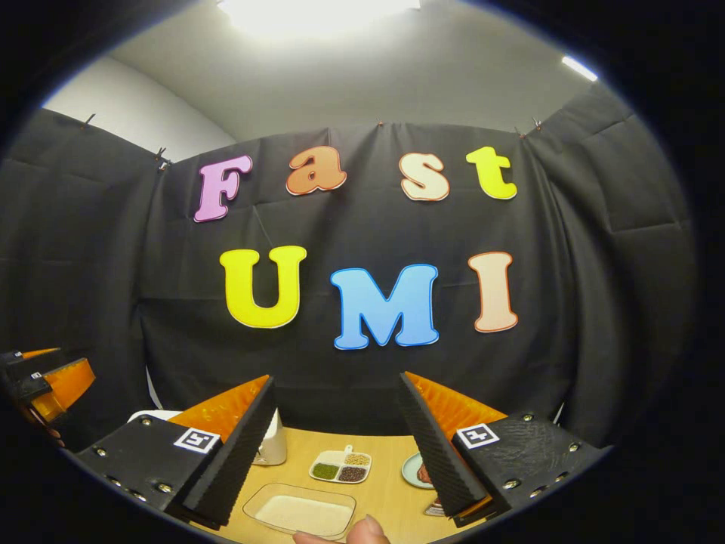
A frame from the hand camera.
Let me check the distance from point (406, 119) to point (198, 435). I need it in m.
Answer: 3.045 m.
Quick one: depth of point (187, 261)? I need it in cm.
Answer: 80.9 cm.
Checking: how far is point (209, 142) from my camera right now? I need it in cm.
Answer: 196.8 cm.
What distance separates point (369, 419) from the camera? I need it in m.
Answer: 0.749 m.
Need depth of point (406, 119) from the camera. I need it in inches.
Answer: 88.3 in.
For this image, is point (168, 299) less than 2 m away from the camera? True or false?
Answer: True.
